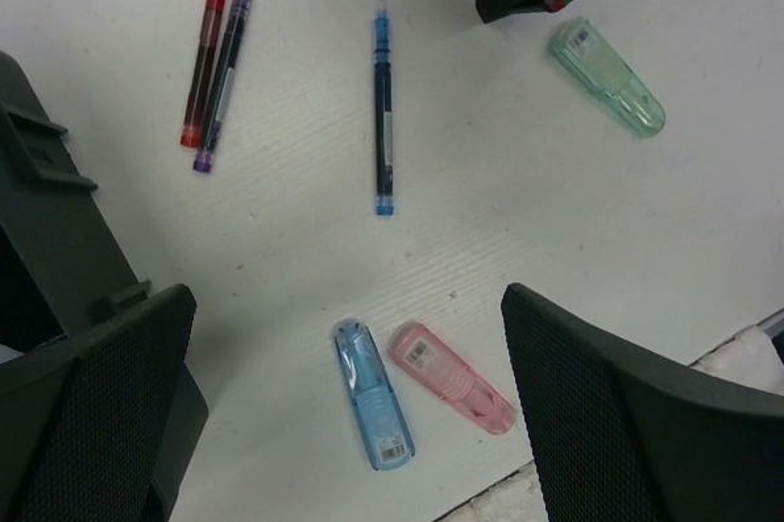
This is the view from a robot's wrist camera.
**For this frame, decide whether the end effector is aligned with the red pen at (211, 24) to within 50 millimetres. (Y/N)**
N.

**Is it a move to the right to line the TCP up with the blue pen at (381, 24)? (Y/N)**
Y.

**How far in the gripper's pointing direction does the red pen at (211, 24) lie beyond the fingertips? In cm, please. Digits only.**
18.7

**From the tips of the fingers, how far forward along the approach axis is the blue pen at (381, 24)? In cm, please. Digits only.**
19.7

